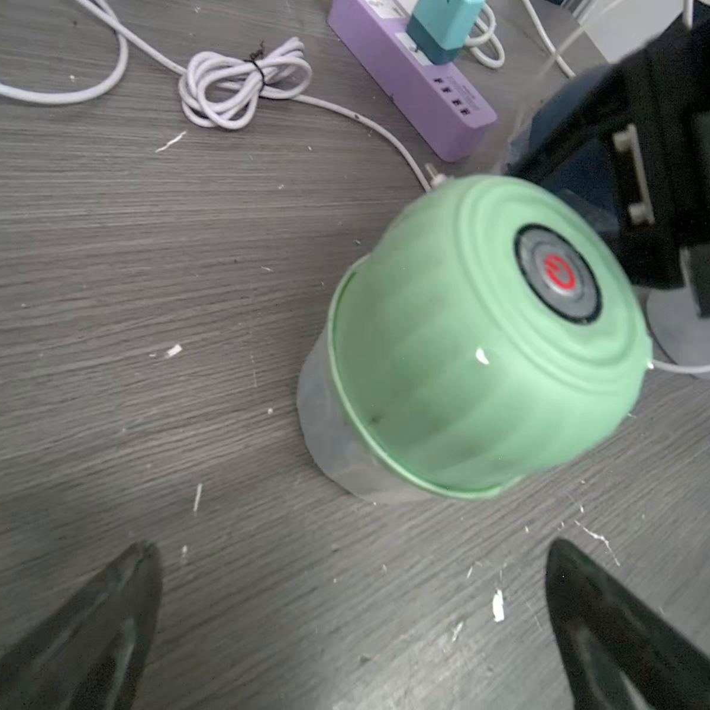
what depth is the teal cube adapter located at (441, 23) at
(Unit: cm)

28.4 cm

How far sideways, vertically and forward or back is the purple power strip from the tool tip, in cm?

6.8 cm to the right, 10.5 cm up and 26.8 cm forward

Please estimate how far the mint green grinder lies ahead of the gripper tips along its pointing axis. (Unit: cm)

1.6 cm

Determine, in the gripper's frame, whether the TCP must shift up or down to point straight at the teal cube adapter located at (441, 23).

up

